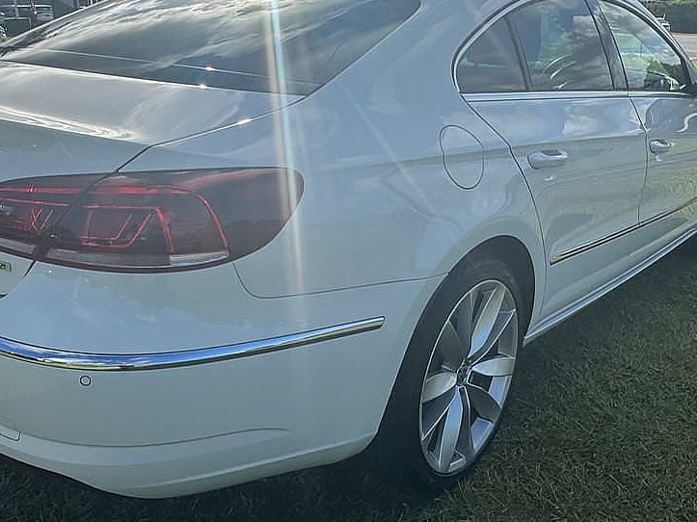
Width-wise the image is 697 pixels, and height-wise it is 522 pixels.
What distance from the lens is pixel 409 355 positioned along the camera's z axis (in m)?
2.13

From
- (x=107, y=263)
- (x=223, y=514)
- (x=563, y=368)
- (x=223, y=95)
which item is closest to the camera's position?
(x=107, y=263)

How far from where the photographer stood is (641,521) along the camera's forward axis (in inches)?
92.0

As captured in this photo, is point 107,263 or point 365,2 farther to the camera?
point 365,2

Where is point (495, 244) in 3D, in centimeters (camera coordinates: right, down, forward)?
(45, -5, 241)

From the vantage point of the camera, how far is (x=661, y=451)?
269 centimetres

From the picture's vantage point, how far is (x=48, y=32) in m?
2.76

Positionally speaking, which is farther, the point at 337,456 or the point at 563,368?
the point at 563,368

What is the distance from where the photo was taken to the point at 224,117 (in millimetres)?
1809

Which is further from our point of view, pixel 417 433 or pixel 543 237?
pixel 543 237

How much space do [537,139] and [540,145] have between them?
26 mm

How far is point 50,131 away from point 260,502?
1.25m

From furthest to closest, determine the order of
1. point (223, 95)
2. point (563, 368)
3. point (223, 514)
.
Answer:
point (563, 368)
point (223, 514)
point (223, 95)

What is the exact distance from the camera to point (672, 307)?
3.93 metres

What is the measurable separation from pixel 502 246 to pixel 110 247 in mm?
1291

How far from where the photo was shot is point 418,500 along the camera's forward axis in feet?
7.81

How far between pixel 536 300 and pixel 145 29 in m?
1.58

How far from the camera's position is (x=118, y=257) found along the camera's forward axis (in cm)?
161

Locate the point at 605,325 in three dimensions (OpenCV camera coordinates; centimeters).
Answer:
(121, 30, 372)

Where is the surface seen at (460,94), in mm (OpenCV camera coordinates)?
(328, -489, 2309)

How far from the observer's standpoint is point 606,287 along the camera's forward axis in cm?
336

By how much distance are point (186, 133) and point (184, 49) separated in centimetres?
64

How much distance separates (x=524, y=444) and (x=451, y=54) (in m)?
1.34
